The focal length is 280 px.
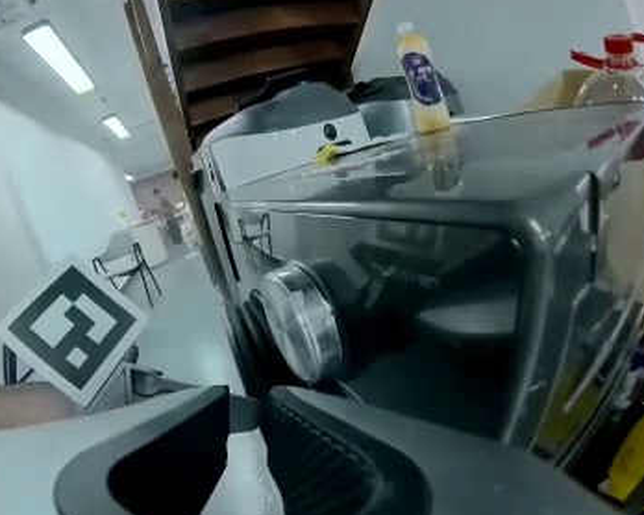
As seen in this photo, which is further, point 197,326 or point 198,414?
point 197,326

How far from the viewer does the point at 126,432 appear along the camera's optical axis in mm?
55

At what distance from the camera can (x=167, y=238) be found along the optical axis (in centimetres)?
339.9

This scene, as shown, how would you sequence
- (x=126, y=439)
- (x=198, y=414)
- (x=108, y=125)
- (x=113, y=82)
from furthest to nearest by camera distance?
(x=108, y=125) → (x=113, y=82) → (x=198, y=414) → (x=126, y=439)

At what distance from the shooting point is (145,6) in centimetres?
110.2

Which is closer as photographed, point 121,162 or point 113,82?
point 113,82

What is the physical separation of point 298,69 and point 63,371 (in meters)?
1.894

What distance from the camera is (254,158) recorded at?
739 millimetres

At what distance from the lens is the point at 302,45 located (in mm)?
1468

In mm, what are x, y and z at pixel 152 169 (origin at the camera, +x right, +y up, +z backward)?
(-2309, 1253, -3325)

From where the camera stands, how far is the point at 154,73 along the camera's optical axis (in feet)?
4.358

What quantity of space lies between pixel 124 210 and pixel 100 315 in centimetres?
421.8

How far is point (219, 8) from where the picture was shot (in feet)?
3.328

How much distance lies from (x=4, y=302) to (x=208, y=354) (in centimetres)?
124.2

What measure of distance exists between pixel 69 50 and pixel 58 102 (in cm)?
133.5

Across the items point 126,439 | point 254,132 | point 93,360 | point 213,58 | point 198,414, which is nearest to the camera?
point 126,439

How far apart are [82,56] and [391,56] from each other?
2.484 metres

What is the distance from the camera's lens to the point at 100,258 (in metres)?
2.216

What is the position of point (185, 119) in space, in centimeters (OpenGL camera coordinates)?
(-79.0, 84.9, -145.4)

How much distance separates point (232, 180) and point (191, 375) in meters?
1.072

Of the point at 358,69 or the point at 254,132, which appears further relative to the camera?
the point at 358,69

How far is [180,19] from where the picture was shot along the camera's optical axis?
0.956m

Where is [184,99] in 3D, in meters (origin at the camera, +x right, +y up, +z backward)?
(-0.736, 0.904, -1.316)
